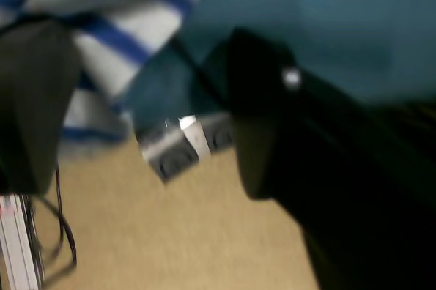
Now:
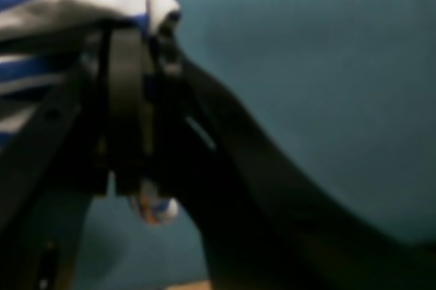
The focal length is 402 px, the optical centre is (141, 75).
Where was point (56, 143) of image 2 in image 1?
on the gripper
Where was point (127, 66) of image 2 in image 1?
moved
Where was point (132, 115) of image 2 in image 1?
moved
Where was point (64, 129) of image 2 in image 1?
on the gripper
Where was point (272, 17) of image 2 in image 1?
out of view
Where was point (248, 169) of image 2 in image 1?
on the gripper
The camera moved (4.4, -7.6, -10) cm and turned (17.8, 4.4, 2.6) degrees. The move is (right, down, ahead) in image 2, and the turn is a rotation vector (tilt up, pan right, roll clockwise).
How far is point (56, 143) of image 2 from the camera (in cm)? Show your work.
Same point in image 1: it moves with the camera, so can't triangulate
Depth ~ 7.4 cm
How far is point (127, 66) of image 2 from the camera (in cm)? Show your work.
Same point in image 1: it moved, so can't triangulate
Depth ~ 9.7 cm
